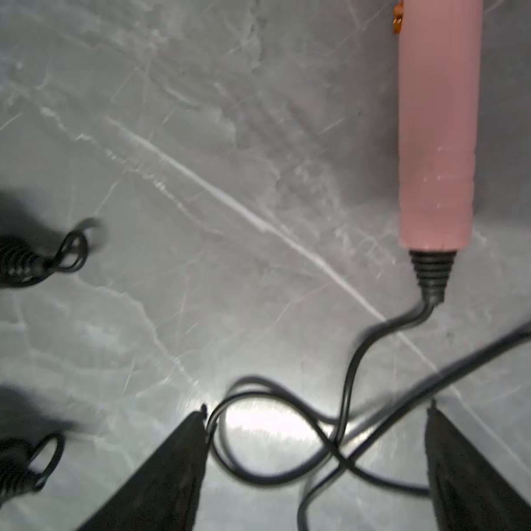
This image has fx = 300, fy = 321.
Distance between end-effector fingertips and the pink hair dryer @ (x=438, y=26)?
The gap between the jaw tips and the pink hair dryer @ (x=438, y=26) is about 15.1 centimetres.
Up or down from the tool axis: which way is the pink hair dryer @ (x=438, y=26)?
For pointing at the pink hair dryer @ (x=438, y=26), the required vertical shift in the tool frame is up.
